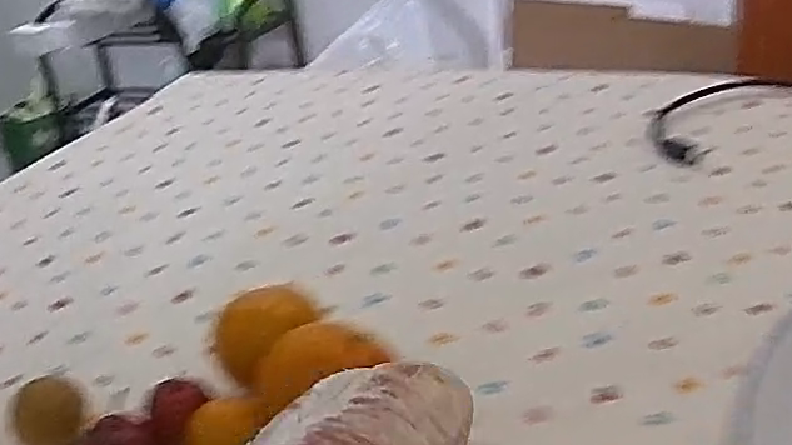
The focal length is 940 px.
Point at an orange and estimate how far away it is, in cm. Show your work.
Location: (258, 319)
Endpoints: (222, 364), (295, 287)
Span in pixels = sqrt((295 - 222)**2 + (364 - 287)**2) = 106 px
Real span ~ 3.5 cm
Distance from the camera = focal length * real span / span in pixels = 940 * 3.5 / 106 = 31.0 cm
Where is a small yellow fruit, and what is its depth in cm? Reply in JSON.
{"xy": [49, 409], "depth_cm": 29.7}
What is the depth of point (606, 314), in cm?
32.8
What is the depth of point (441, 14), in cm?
179.1
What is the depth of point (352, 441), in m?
0.127
